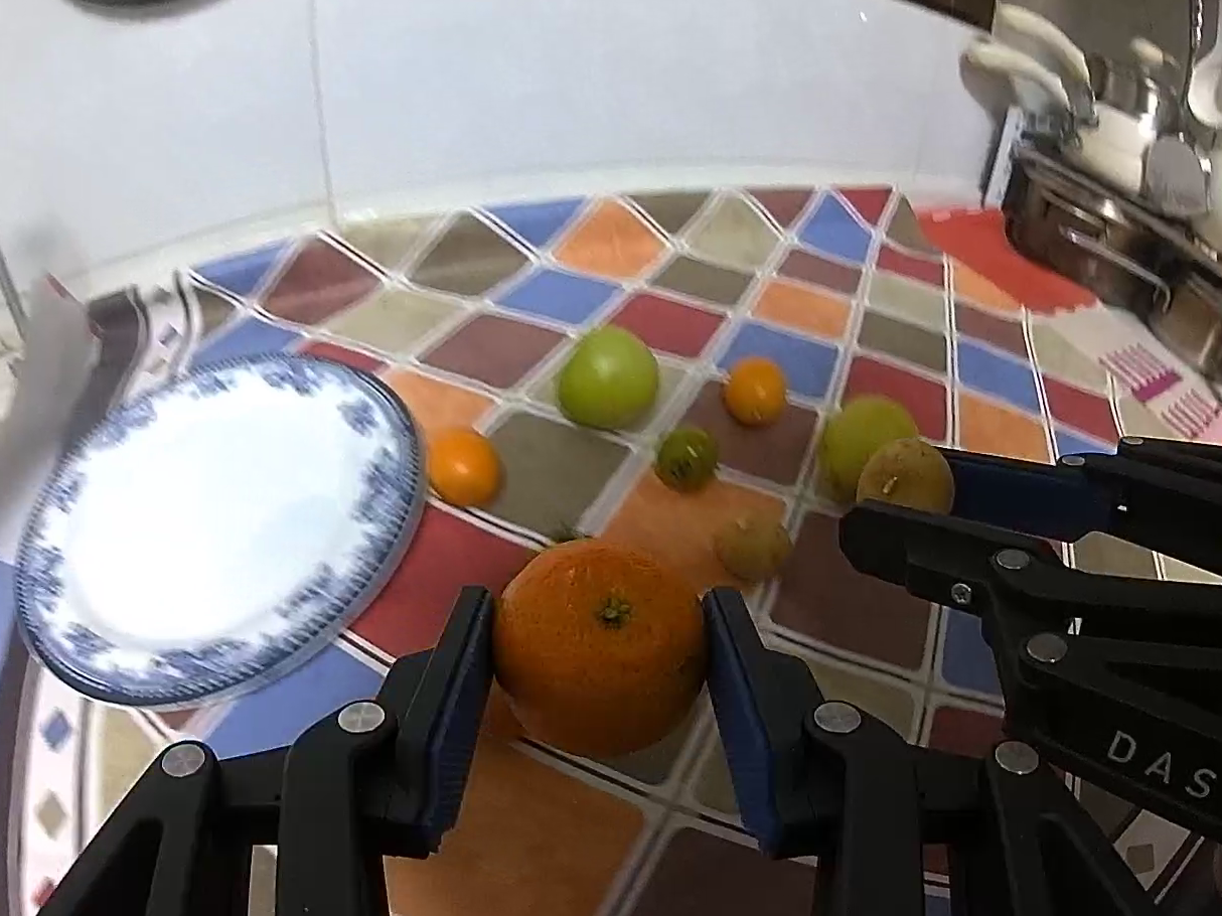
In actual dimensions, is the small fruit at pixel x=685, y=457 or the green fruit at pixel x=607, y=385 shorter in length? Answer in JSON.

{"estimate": "small fruit"}

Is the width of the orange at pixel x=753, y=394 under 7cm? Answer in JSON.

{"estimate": true}

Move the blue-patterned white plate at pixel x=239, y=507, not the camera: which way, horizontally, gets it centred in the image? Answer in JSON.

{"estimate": "right"}

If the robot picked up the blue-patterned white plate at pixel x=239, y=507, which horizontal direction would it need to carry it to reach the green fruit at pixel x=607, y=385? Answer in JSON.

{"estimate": "right"}

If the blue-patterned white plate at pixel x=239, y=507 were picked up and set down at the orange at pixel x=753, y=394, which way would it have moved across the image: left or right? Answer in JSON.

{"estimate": "right"}

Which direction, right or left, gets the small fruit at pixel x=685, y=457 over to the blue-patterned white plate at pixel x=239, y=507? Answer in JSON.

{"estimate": "left"}

